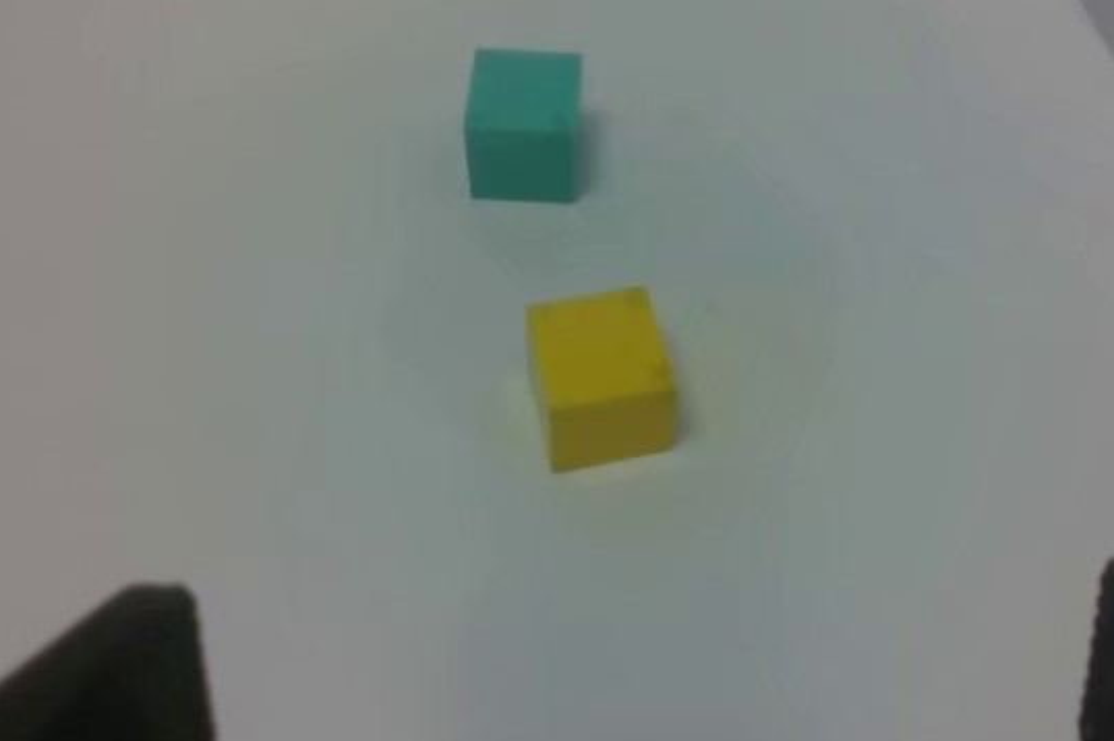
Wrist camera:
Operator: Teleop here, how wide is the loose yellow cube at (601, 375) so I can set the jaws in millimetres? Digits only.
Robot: 43
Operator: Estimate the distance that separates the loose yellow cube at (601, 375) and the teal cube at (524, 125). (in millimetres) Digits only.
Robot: 120
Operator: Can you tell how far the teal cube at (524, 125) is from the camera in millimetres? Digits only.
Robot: 470
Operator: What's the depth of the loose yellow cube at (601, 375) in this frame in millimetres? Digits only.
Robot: 396
